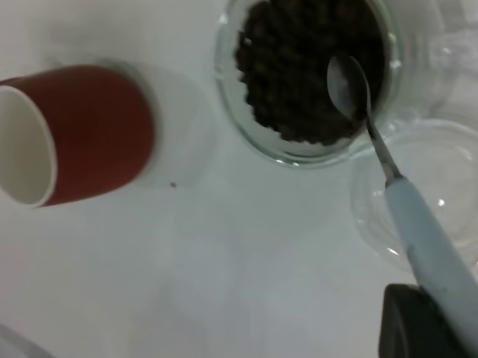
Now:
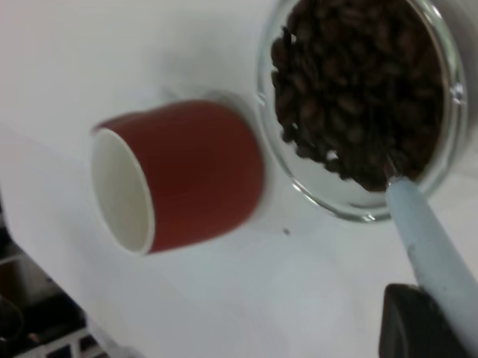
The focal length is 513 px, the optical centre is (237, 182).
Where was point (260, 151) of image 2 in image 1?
[151, 115]
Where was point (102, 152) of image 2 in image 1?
out of view
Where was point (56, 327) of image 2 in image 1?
out of view
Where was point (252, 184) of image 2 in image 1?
[145, 144]
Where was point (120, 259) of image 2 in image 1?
out of view
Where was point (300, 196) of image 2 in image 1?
[188, 155]
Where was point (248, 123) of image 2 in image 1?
[139, 89]
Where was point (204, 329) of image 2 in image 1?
[83, 290]
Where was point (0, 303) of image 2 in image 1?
out of view
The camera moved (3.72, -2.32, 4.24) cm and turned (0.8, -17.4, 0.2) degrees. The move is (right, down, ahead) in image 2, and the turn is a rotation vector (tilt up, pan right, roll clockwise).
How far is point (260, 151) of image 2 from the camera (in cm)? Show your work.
In image 1: (151, 115)
Lens distortion: small
Corrected for the turn = (151, 115) rotated by (-0.8, 17.4, -0.2) degrees = (308, 123)
Shift in x = 308 - 260 = 48 px
Pixels from centre = 308 - 237 = 71 px
Depth = (focal length * move right - pixels from centre * move ahead) / shift = (513 * 3.72 - 71 * 4.24) / 48 = (1908.36 - 301.04) / 48 = 1607.32 / 48 = 33.5 cm
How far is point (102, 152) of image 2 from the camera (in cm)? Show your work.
In image 1: out of view, so can't triangulate
Depth by eye: about 32.5 cm
